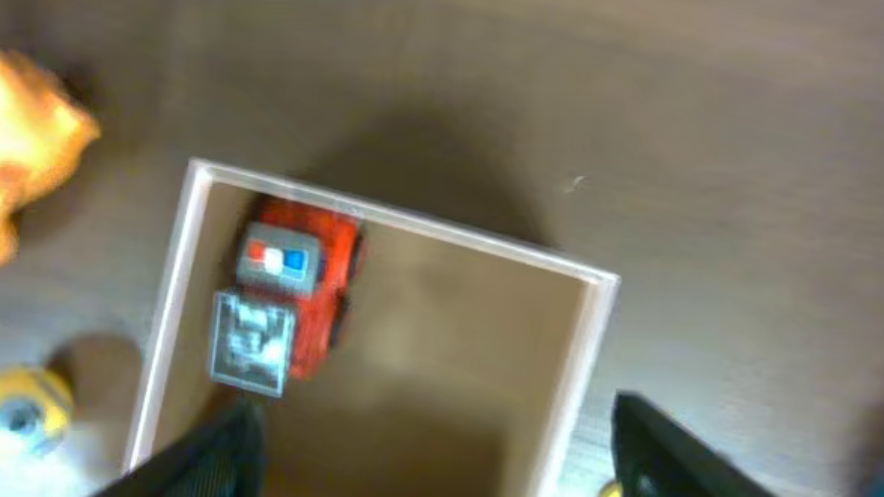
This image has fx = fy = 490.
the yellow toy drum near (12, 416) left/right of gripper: left
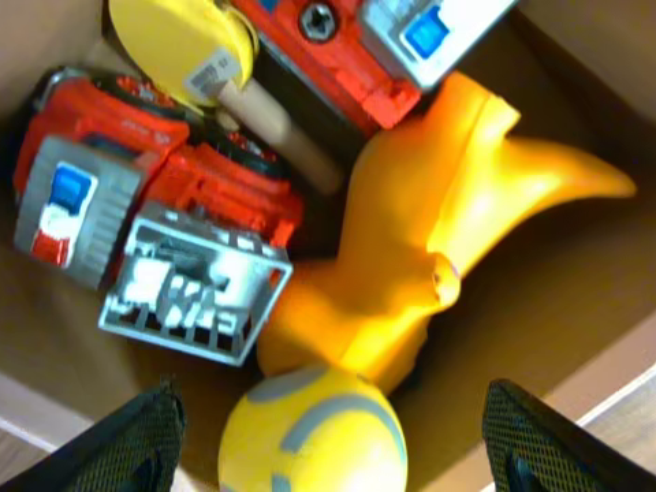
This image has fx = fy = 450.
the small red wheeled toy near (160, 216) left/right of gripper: left
